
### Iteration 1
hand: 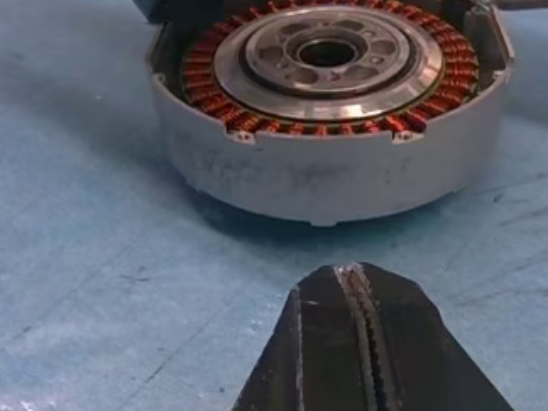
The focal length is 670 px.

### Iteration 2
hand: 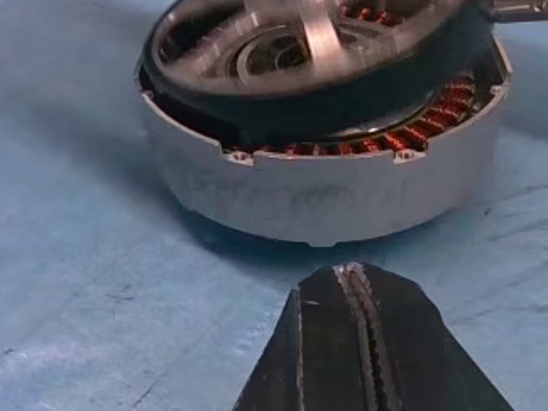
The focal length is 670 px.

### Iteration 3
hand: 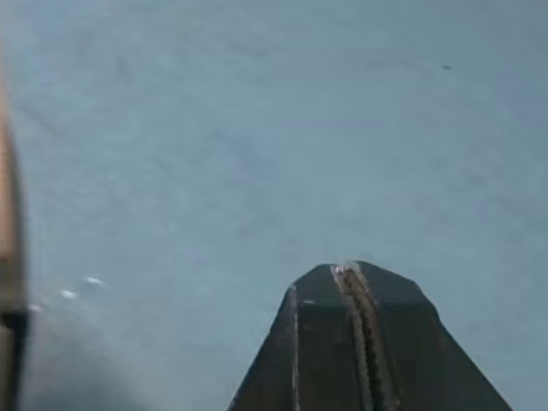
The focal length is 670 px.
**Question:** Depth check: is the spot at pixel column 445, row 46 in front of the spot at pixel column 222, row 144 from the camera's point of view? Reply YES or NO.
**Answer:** NO

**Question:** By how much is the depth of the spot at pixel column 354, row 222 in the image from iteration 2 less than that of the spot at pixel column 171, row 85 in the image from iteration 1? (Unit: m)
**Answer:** 0.025 m

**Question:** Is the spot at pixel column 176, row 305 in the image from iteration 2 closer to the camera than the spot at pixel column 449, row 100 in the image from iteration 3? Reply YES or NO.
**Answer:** YES

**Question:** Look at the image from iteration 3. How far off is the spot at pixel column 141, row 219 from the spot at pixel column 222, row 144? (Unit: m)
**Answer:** 0.048 m

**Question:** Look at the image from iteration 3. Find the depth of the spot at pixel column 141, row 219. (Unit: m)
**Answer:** 0.224 m

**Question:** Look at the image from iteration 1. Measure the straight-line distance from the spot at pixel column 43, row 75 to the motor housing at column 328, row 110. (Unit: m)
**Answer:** 0.122 m

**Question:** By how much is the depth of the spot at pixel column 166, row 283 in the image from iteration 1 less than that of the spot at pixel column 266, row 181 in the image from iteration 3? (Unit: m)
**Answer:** 0.083 m

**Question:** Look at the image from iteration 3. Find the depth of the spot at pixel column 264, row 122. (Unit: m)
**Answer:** 0.268 m

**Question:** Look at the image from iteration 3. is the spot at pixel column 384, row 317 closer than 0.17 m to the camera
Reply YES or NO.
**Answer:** YES

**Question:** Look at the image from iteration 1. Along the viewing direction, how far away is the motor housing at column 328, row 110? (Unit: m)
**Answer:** 0.163 m

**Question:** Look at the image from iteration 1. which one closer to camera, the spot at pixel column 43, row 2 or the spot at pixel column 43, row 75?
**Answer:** the spot at pixel column 43, row 75

